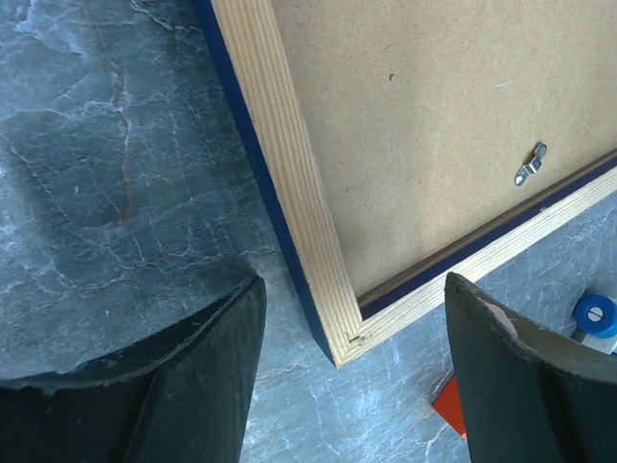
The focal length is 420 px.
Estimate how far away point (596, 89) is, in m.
0.204
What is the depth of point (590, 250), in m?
0.271
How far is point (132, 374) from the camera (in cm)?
6.7
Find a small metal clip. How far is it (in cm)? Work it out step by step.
Location: (532, 164)
Endpoints: (517, 185), (545, 145)
Apparent size = √((545 − 517)² + (185 − 145)²) = 49 px
True size ≈ 2.3 cm
Distance from the camera = focal length × true size ÷ apparent size = 420 × 2.3 ÷ 49 = 19.7 cm
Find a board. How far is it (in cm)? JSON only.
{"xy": [399, 98], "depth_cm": 14.9}
